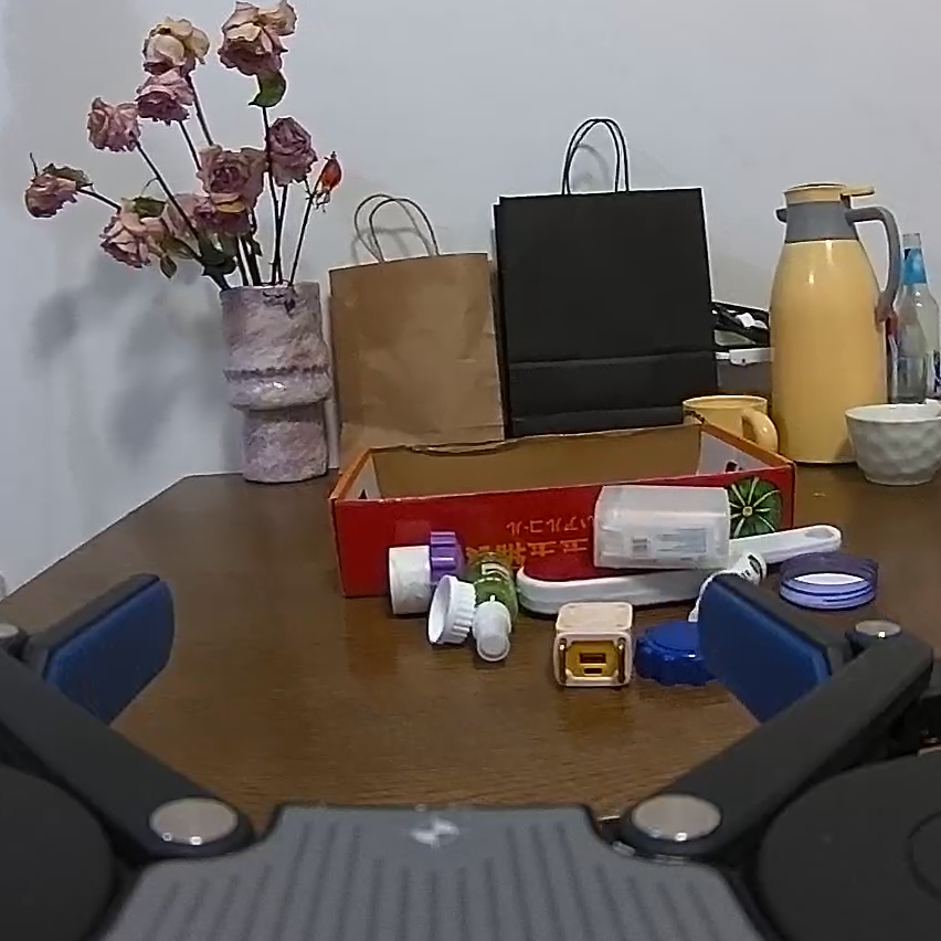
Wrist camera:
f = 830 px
Planning a pinch grasp: is the beige cube narrower than the 1.7 centimeters finger gap? Write 1 for yes and 0 for no.
Answer:
0
Compare the blue lid with the green-labelled bottle: which one is closer to the camera? Tell me briefly.
Answer:
That would be the blue lid.
If you stretched a string from the blue lid near (x=677, y=652) straight to the red cardboard box near (x=443, y=522), how long would it be? Tell me briefly.
Answer:
~19.9 centimeters
